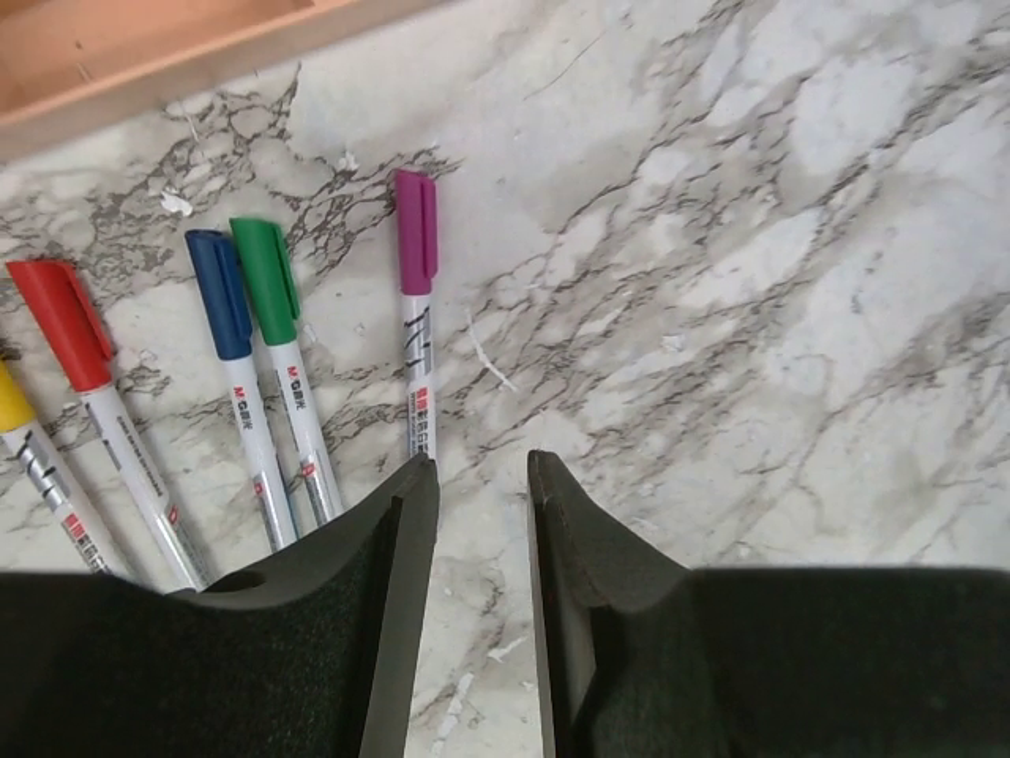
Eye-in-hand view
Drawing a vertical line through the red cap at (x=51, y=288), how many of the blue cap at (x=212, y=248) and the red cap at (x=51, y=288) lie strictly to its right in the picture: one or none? One
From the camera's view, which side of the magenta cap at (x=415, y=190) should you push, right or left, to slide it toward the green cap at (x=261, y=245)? Right
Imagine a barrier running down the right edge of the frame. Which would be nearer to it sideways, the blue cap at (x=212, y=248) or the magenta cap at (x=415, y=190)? The magenta cap
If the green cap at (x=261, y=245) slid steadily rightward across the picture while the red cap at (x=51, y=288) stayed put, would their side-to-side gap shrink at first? No
